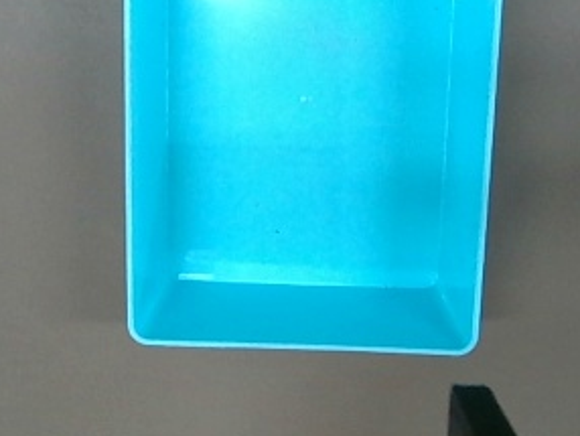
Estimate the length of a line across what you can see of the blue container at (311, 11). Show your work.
Real span ≈ 24.5 cm
Edge pixels: (125, 108), (490, 112)
Span in the image = √((490 - 125)² + (112 - 108)²) = 365 px
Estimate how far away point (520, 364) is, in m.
0.65
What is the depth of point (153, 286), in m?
0.59
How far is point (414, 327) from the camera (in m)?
0.57
